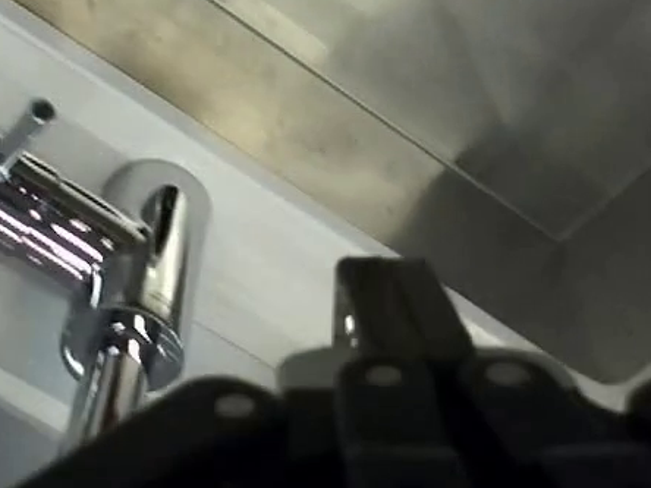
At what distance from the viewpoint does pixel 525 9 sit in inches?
26.17

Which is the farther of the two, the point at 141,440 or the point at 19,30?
the point at 19,30

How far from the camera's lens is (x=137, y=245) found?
47.6 centimetres

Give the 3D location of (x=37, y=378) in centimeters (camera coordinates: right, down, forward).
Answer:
(-13.0, 6.1, 47.7)

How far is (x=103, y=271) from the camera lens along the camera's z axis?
1.506 feet

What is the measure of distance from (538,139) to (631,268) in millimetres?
100

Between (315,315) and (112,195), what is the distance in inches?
5.27

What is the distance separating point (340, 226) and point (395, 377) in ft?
1.400

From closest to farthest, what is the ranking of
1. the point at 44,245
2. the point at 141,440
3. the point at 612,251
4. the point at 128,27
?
the point at 141,440, the point at 44,245, the point at 128,27, the point at 612,251

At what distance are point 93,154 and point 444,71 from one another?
0.865ft

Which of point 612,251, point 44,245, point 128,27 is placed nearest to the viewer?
point 44,245

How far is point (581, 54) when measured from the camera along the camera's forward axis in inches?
26.98

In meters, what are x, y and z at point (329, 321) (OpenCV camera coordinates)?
(0.001, 0.042, 0.587)

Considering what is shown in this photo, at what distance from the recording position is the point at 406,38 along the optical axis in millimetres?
676

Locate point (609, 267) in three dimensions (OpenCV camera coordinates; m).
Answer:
(0.180, 0.014, 0.722)

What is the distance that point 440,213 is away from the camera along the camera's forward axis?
2.383 ft

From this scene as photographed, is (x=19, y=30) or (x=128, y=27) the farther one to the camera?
(x=128, y=27)

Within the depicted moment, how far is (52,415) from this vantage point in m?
0.479

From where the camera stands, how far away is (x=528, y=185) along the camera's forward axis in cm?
74.5

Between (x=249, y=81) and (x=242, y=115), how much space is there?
22mm

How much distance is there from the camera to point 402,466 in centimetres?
10.4

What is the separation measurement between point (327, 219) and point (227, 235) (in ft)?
0.169

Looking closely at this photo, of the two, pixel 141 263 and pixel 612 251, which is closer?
pixel 141 263
